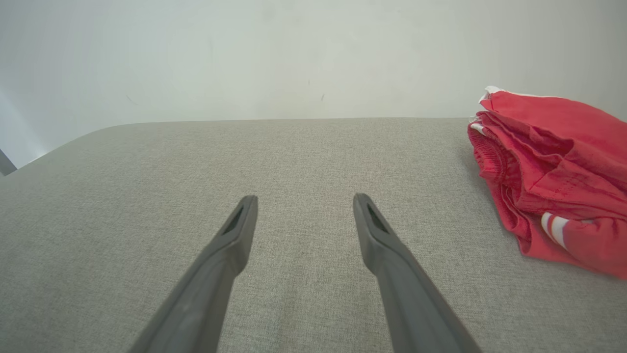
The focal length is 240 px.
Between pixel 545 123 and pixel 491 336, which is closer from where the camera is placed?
pixel 491 336

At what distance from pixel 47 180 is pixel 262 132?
324 mm

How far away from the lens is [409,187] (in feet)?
0.795

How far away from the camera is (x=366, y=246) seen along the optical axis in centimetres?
8.8

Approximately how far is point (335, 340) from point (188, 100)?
0.717 metres

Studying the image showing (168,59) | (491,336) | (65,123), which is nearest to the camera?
(491,336)

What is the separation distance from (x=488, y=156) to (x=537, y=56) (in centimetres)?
45.4

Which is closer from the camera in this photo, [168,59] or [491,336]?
[491,336]

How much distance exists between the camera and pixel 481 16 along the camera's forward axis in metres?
0.471

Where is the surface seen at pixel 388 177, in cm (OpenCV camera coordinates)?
(8.1, 0.1, 25.9)

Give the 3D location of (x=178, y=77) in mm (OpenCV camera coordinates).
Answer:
(-358, -263, 649)

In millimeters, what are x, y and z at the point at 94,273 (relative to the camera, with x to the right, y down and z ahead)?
(-193, 85, 198)

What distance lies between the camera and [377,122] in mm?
410

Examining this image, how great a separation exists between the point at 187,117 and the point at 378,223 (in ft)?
2.462

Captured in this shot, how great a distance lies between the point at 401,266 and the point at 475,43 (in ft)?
1.960

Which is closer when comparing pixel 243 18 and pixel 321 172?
pixel 321 172

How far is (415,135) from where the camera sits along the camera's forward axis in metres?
0.343

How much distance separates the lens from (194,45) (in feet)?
1.973

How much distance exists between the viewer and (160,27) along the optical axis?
592 mm

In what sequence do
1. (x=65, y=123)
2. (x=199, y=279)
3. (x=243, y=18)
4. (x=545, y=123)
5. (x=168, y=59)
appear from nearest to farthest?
(x=199, y=279) → (x=545, y=123) → (x=243, y=18) → (x=168, y=59) → (x=65, y=123)

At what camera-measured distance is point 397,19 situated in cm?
50.0

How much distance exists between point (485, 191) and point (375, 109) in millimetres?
409

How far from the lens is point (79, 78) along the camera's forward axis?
2.282 feet
